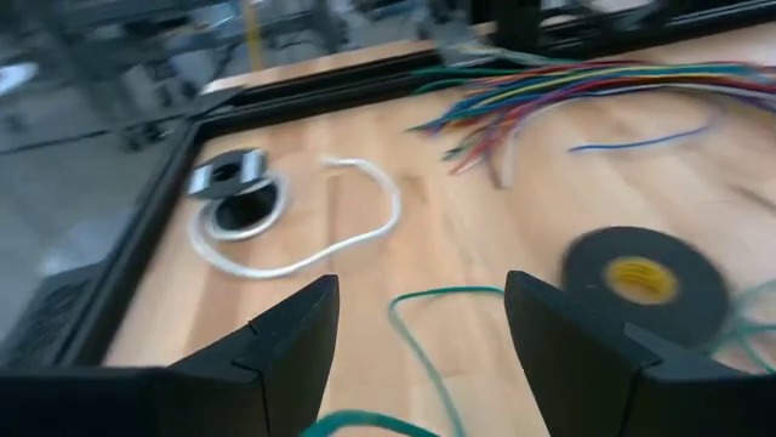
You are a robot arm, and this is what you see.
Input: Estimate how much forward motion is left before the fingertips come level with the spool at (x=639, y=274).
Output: 0.093 m
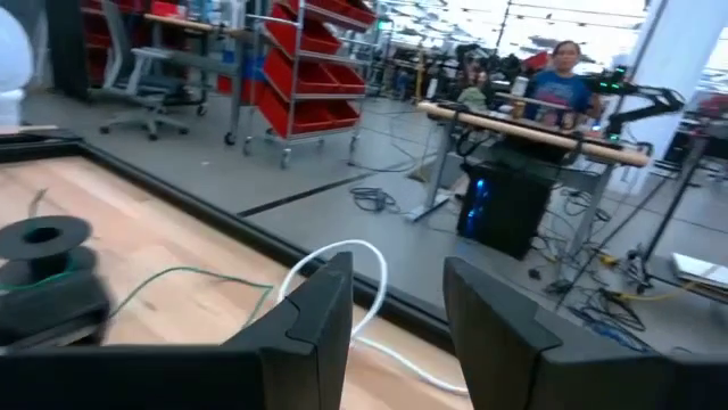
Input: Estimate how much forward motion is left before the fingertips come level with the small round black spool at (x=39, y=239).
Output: 0.188 m
